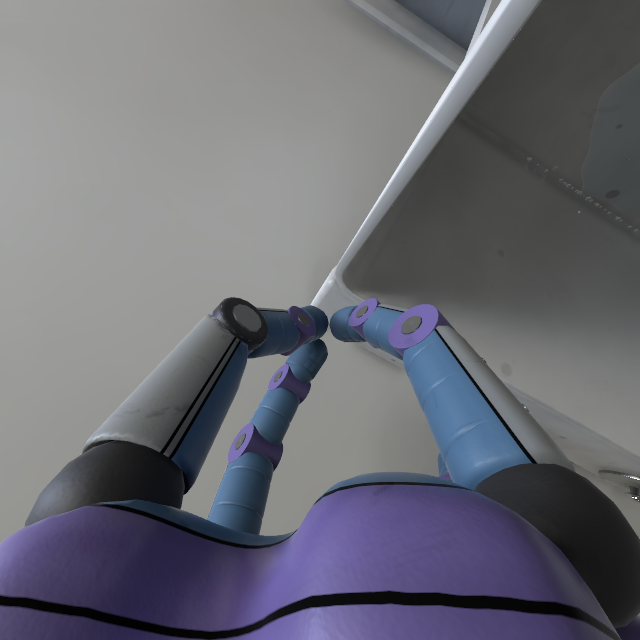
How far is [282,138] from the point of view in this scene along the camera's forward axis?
0.44 m

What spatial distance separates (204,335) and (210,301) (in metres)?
0.27

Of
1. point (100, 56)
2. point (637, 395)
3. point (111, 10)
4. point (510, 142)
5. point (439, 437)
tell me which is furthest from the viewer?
point (111, 10)

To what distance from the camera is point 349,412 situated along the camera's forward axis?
0.34 metres

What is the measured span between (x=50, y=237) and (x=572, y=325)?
63.1 cm

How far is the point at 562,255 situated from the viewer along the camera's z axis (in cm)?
33.2

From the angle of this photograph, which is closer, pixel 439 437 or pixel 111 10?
pixel 439 437

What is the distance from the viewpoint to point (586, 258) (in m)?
0.34

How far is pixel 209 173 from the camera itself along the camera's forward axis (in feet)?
1.27

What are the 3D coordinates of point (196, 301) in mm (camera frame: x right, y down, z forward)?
(-158, -24, 328)

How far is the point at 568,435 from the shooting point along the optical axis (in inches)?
12.37

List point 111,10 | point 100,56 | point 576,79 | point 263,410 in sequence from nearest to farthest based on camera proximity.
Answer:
point 263,410 < point 576,79 < point 100,56 < point 111,10

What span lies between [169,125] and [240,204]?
0.548ft

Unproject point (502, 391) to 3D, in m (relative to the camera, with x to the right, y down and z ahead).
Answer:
(0.043, 0.017, 0.060)

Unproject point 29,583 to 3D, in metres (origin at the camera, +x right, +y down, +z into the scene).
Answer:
(-0.033, 0.030, 0.029)

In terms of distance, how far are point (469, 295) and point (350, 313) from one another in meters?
0.20

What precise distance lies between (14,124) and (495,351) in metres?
0.65

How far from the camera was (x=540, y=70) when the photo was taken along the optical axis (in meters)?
0.28

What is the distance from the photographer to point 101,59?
0.40m

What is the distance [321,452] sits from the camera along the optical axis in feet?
1.03

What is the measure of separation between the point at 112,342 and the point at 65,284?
8.8 cm
